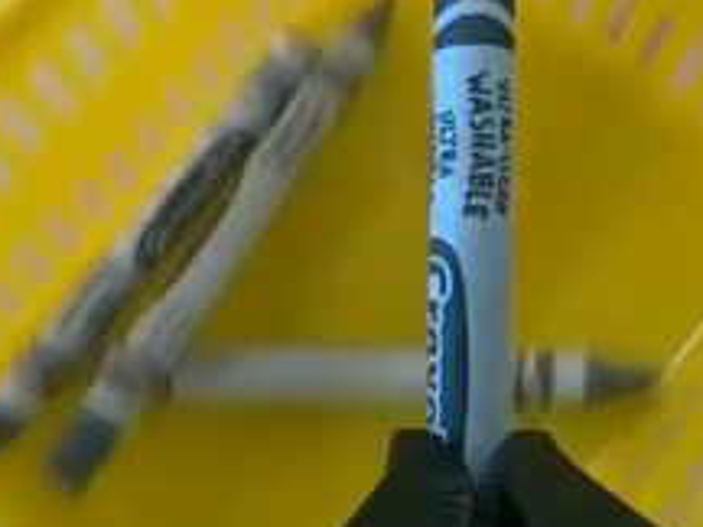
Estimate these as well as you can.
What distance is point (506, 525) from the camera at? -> Somewhere near 8.5 centimetres.
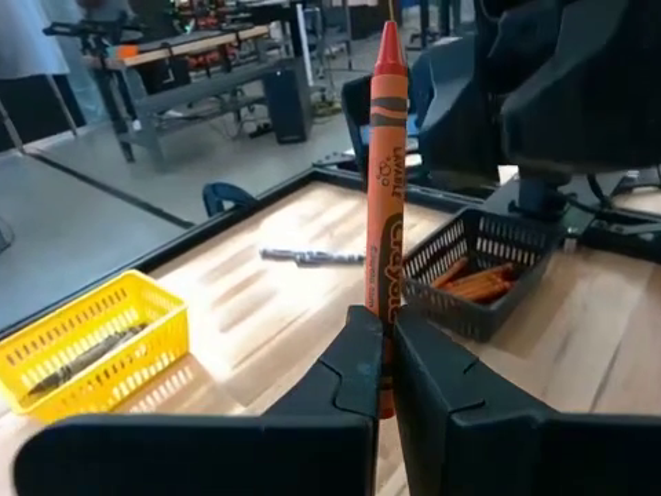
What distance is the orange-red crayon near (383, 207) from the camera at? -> Somewhere near 10.0 centimetres.
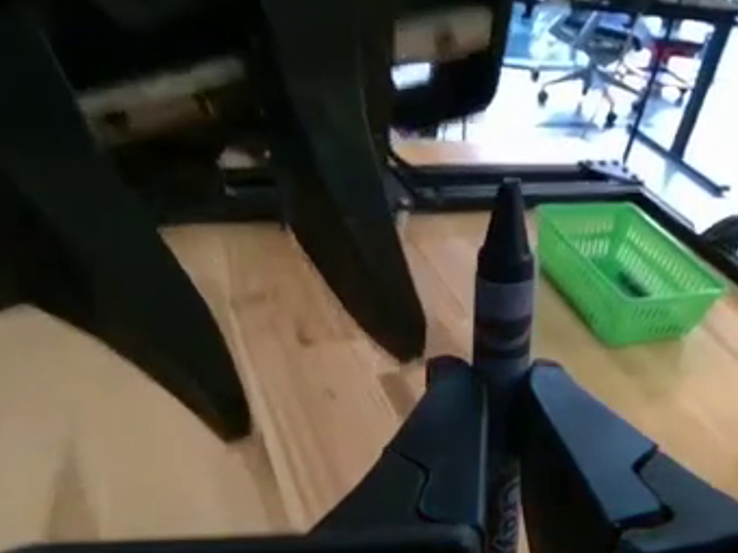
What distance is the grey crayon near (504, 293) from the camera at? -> Somewhere near 9.4 centimetres.
